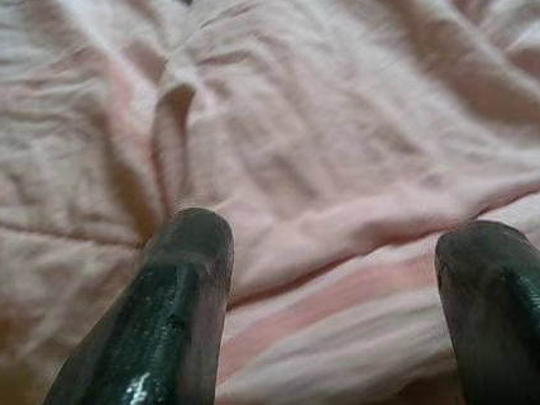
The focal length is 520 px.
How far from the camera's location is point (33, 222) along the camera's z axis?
219 mm

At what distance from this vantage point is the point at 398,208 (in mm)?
155

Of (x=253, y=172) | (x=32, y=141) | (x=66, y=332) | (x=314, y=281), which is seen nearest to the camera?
(x=314, y=281)

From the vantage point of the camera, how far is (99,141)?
0.228 m

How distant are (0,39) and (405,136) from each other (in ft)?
0.754

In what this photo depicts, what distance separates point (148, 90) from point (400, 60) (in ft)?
0.365

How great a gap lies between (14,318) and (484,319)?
0.620 feet

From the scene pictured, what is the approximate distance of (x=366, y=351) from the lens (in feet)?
0.414

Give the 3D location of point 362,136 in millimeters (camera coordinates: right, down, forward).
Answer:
(32, -23, 179)

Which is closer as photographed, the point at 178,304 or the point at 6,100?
the point at 178,304

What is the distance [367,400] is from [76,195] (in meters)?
0.152

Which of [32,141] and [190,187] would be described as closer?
[190,187]

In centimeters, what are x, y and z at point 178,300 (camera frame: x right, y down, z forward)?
(-1.2, 1.3, 6.8)

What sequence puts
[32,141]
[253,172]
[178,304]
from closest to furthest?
[178,304] < [253,172] < [32,141]

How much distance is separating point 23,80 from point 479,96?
216mm

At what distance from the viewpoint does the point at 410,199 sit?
0.515ft

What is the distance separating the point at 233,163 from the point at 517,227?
0.092 metres

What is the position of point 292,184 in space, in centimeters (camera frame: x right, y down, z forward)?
(0.7, -0.6, 16.8)

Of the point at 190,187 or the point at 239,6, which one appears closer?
the point at 190,187

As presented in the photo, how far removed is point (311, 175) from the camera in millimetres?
170

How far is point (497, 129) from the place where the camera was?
0.570ft

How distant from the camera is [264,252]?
153 mm

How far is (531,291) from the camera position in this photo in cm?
6.6
